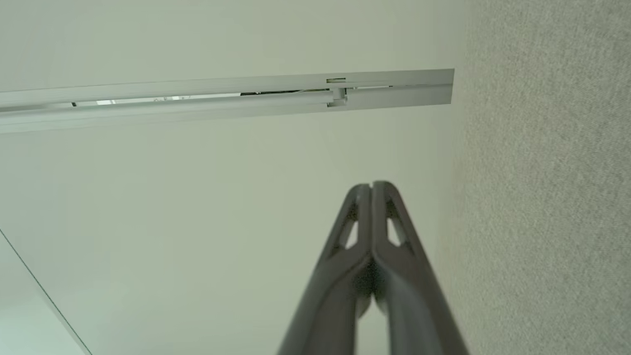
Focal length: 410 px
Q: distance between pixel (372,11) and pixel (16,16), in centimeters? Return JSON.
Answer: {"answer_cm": 52.8}
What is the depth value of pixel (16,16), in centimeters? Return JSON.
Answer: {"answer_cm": 62.2}
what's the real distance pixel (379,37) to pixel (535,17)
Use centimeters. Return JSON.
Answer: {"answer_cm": 46.8}
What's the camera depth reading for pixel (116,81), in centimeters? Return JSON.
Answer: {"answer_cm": 68.5}
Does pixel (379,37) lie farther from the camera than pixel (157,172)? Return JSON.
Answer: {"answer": false}
